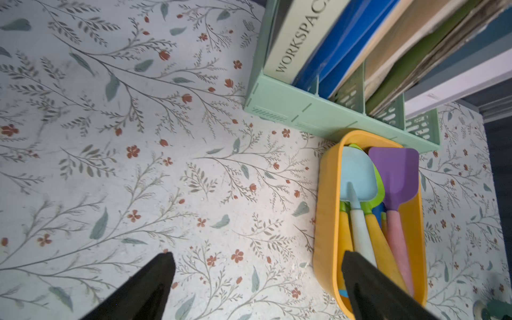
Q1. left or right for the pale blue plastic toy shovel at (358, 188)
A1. Going by the photo, right.

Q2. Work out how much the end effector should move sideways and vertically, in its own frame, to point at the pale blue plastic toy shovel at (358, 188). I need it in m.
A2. Move 0.167 metres to the right and 0.082 metres down.

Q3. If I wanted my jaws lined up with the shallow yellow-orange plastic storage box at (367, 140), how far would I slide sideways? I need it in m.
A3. 0.186 metres to the right, more or less.

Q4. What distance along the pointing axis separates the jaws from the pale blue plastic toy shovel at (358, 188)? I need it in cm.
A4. 17.6 centimetres ahead.

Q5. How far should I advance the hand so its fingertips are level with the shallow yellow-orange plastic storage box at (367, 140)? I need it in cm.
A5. Still 21.6 centimetres.

